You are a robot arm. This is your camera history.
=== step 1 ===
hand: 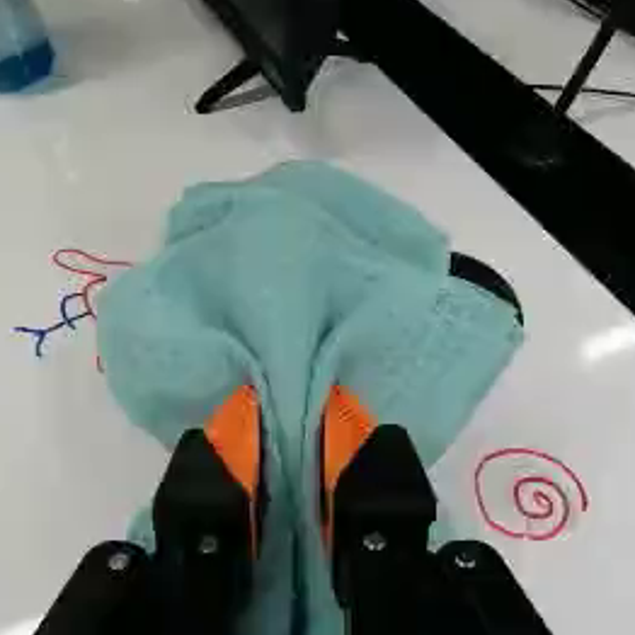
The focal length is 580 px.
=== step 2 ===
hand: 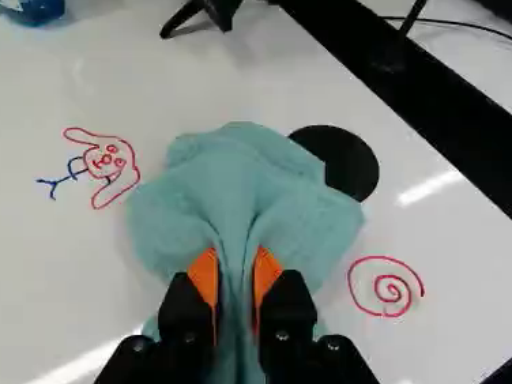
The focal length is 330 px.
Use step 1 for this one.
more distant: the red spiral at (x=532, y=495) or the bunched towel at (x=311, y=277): The red spiral.
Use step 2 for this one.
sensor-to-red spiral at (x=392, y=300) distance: 22.8 cm.
